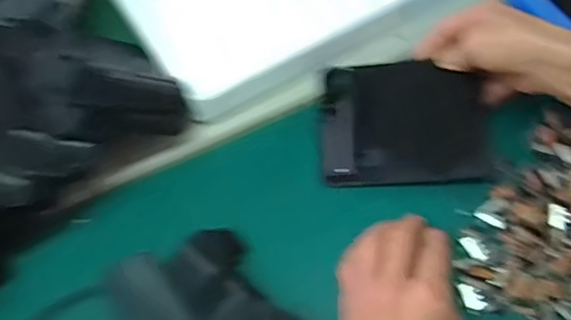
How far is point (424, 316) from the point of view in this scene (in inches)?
13.34

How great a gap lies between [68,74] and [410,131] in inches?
10.17

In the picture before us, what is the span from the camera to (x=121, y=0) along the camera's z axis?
548 mm

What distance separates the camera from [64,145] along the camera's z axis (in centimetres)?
40.2

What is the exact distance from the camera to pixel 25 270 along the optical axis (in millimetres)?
477

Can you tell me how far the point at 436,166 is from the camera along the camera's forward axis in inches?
18.00

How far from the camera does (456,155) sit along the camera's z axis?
0.459 m

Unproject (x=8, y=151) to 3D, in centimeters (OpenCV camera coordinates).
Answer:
(-17.7, -0.5, 38.8)

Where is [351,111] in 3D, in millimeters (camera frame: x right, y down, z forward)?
(55, -39, 467)

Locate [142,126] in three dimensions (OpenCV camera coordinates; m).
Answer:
(-0.108, -0.026, 0.458)

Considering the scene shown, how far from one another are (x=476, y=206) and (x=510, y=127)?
7.8cm

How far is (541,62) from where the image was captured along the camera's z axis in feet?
1.280

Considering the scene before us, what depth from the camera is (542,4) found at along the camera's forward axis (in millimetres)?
443

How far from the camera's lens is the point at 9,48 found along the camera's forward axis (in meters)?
0.485
